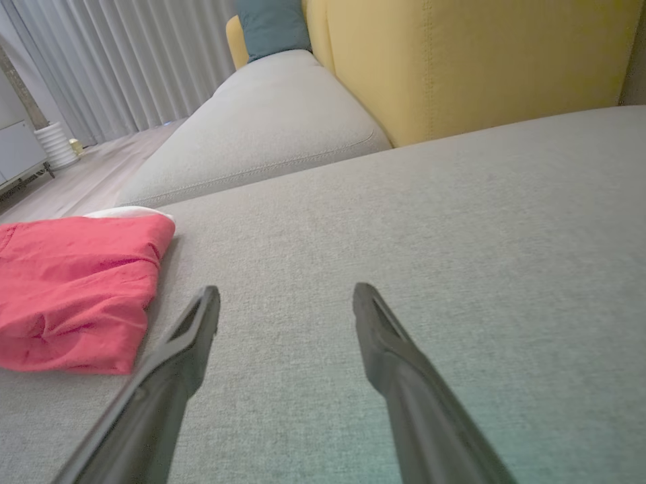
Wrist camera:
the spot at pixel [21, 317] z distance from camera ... 0.171 m
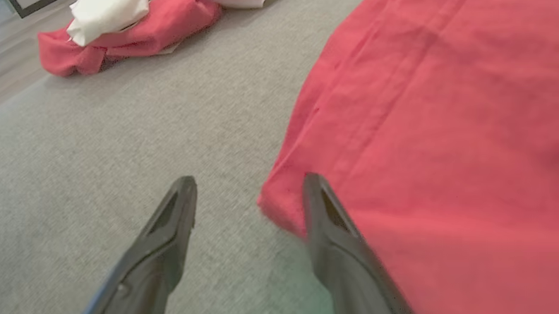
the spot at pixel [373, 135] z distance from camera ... 0.111 m
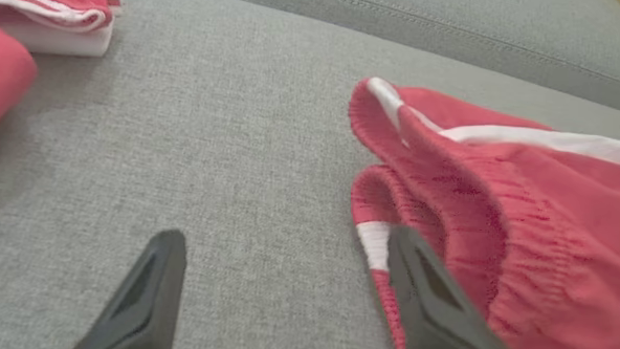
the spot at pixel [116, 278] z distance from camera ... 0.147 m
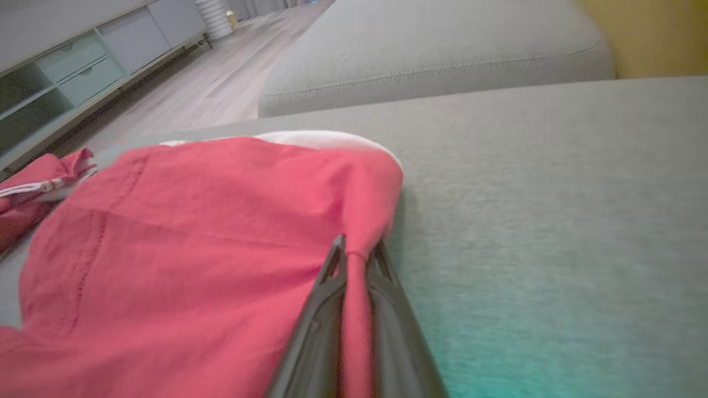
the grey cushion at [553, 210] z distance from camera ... 0.123 m
